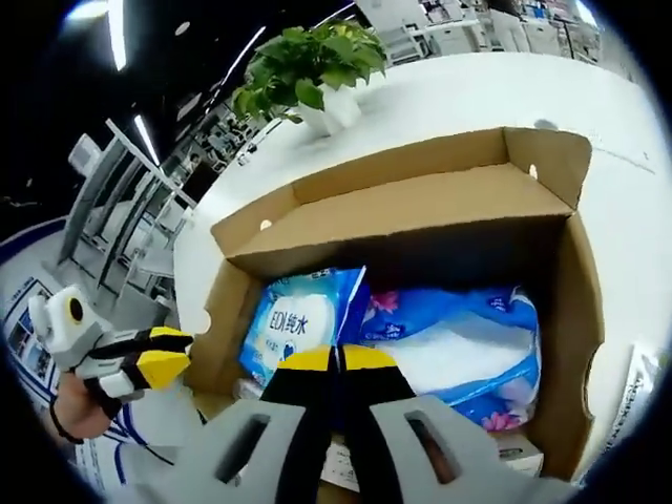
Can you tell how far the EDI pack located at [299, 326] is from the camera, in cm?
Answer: 16.1 centimetres.
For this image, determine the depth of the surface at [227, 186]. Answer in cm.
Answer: 91.7 centimetres.
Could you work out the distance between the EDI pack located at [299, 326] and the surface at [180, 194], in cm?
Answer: 213.8 centimetres.
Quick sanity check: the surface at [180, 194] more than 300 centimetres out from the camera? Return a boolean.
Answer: False
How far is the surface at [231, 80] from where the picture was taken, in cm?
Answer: 419.6 centimetres.
